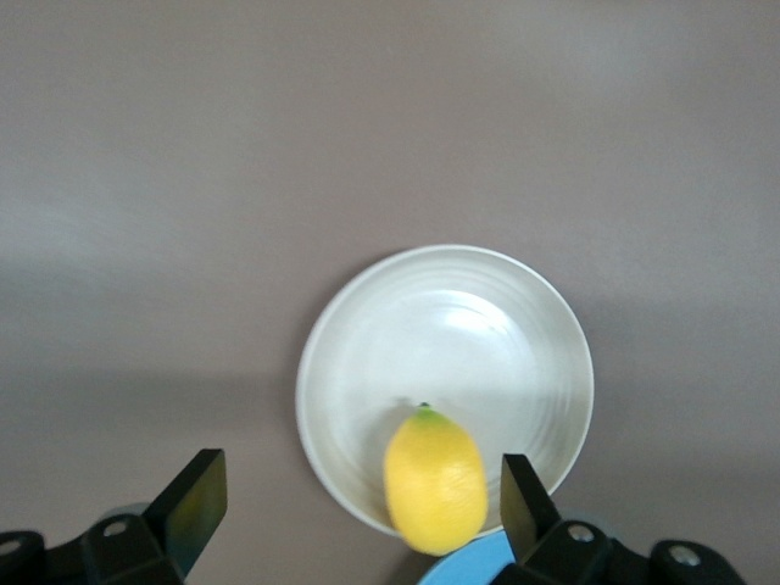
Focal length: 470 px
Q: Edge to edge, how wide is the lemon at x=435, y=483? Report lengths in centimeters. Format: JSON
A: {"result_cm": 6.1}
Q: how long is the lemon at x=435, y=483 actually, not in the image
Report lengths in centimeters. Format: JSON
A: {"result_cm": 8.9}
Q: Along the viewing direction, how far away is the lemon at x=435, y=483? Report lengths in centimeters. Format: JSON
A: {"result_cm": 27.5}
